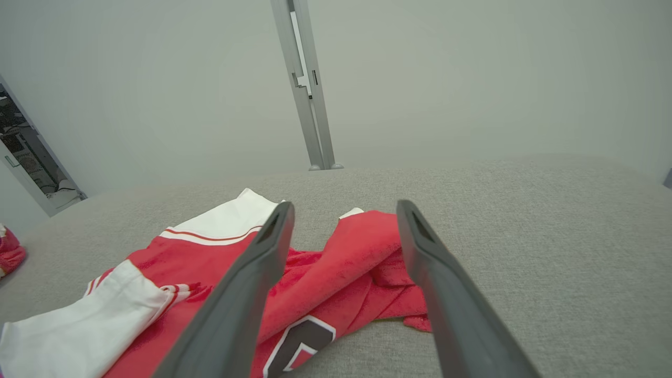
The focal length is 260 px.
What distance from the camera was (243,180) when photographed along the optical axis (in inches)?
18.59

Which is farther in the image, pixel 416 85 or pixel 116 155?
pixel 116 155

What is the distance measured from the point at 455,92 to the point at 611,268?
52.2 centimetres

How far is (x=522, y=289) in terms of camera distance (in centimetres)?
20.7

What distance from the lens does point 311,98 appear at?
27.30 inches

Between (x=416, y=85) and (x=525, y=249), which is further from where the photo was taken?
(x=416, y=85)

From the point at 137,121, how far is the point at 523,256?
3.326 feet

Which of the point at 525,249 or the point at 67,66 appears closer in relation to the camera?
the point at 525,249

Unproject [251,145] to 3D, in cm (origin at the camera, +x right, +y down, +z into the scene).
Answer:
(-25.6, -13.0, 78.9)

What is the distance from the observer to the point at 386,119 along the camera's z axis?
0.687 m

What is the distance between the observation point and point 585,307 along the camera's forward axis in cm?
18.5

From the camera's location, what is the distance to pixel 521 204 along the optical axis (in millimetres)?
294

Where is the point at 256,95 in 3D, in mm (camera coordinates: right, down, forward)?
(-215, -255, 705)

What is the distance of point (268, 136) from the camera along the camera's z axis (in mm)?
766

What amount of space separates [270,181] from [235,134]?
1.338 feet

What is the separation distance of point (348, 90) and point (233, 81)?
31.2cm

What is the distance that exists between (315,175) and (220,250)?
20.3cm

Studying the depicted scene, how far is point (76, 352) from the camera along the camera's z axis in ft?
0.624

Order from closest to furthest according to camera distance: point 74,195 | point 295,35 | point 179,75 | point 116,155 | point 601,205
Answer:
point 601,205, point 295,35, point 179,75, point 116,155, point 74,195

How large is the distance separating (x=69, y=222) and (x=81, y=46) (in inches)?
22.79

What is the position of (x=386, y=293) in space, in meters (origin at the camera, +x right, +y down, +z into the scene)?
(0.039, 0.081, 0.197)

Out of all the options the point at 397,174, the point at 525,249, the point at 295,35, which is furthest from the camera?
the point at 295,35

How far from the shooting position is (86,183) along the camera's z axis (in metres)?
0.980
